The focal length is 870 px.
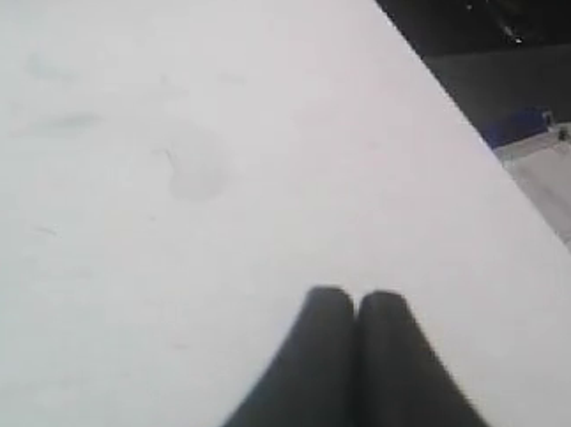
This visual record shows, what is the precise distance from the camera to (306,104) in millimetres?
431

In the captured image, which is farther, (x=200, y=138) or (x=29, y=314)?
(x=200, y=138)

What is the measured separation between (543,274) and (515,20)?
62.44 inches

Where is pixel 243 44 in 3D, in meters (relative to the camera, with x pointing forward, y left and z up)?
(0.470, 0.023, 0.092)

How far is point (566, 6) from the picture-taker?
189.2 cm

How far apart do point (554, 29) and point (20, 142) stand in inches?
63.71

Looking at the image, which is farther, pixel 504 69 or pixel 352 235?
pixel 504 69

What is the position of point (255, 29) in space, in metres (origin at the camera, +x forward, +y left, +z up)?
(0.484, 0.017, 0.104)

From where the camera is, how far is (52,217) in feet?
1.17

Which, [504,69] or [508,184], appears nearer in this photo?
[508,184]

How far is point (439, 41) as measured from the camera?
173.6cm

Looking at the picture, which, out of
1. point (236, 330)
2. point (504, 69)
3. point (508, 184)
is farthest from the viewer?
point (504, 69)

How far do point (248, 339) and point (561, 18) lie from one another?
171.5 centimetres

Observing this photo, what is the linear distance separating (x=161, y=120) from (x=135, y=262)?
0.306 feet

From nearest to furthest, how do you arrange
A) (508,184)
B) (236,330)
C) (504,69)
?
(236,330)
(508,184)
(504,69)

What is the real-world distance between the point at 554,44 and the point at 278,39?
1.45 m

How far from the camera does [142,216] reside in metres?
0.36

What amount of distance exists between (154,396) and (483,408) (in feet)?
0.36

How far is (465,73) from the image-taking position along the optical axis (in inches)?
66.16

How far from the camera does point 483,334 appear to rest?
0.32 meters

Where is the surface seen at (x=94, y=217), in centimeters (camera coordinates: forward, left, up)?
(35.9, 7.6, -0.1)

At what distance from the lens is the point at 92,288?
331 millimetres

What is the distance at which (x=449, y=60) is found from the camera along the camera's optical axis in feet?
5.60
